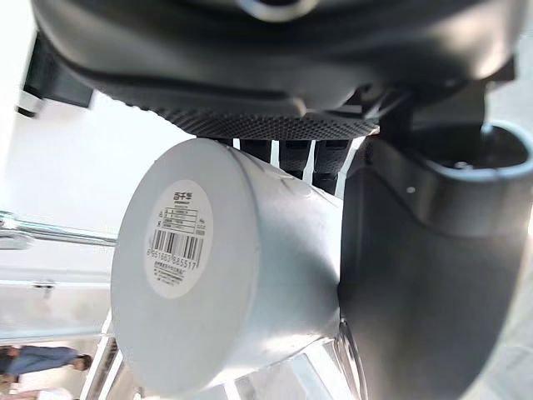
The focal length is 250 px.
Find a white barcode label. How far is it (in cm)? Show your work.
Pixel: (180, 233)
Endpoints: (177, 297), (180, 181)
Span in pixels = sqrt((180 - 177)^2 + (297 - 181)^2) = 116 px
Actual span ≈ 3.3 cm
Depth = focal length * actual span / span in pixels = 250 * 3.3 / 116 = 7.1 cm
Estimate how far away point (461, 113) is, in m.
0.045
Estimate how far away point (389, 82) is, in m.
0.046
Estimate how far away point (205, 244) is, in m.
0.062
